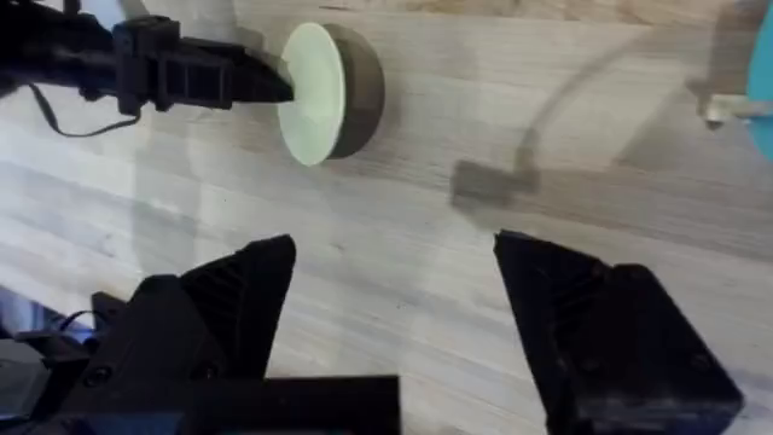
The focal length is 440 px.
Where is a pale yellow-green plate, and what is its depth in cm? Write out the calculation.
Pixel: (312, 114)
Opposite edges: (311, 23), (311, 164)
Apparent span = 164 - 23 = 141 px
True span ≈ 11.6 cm
Distance from the camera = focal length * true span / apparent span = 440 * 11.6 / 141 = 36.2 cm
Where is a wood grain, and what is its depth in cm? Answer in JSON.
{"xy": [544, 139], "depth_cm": 32.6}
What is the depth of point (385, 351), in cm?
43.1
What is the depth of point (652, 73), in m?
0.288
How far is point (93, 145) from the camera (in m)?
0.547
